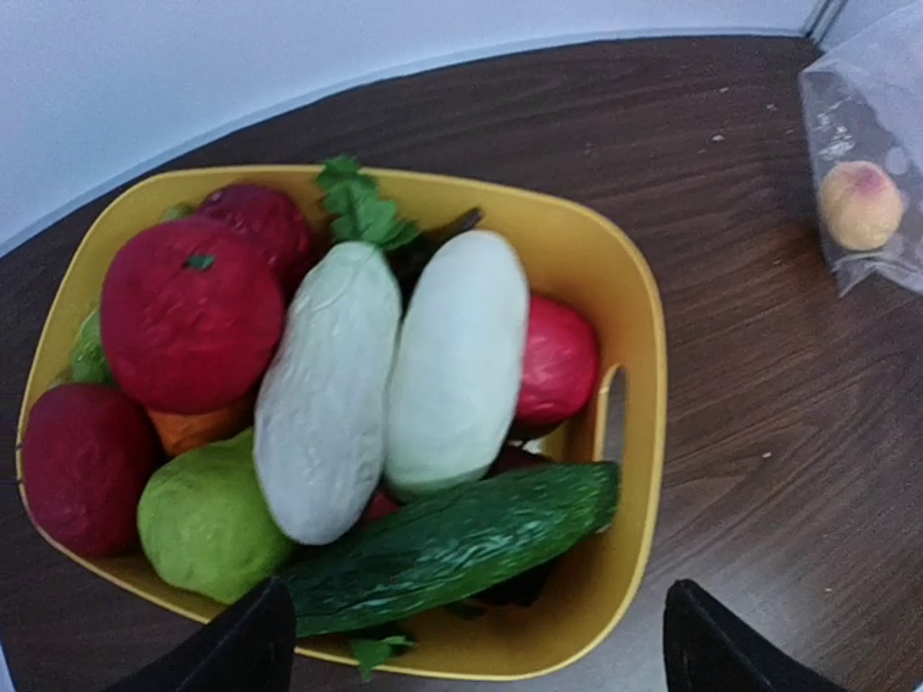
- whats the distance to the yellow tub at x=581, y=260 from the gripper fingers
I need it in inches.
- 7 inches
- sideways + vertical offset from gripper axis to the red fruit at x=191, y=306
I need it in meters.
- left by 0.09 meters, up by 0.05 meters
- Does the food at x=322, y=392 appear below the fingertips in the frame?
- no
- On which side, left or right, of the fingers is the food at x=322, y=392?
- left
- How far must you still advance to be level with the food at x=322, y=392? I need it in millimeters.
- 85 millimeters
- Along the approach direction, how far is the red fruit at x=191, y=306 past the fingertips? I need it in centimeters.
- 7 centimeters
